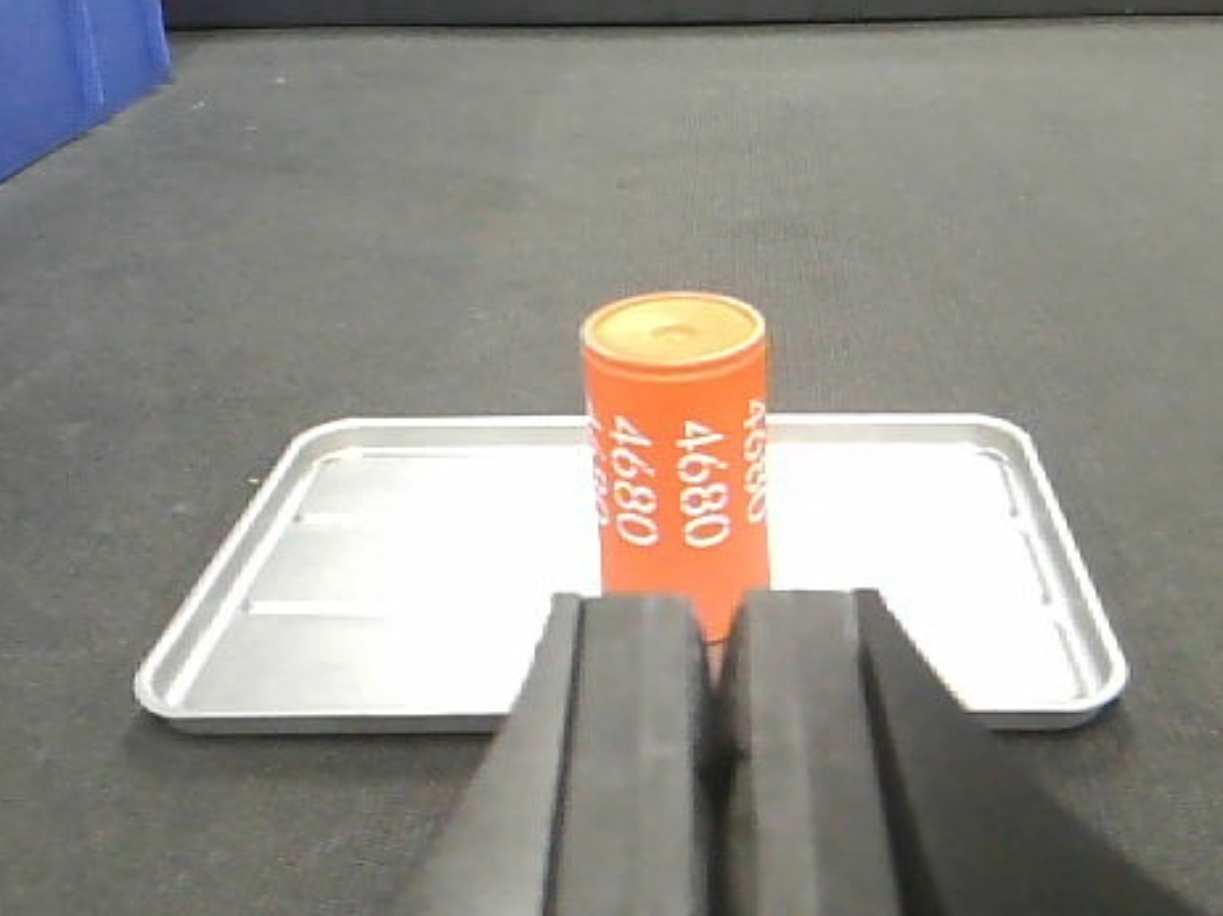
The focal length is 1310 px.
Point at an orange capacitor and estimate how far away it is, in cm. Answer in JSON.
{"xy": [671, 443], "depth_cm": 30.5}
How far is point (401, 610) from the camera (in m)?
0.354
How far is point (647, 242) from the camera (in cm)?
61.0
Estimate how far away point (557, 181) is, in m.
0.694
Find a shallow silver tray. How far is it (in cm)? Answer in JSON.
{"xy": [385, 607], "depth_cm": 35.5}
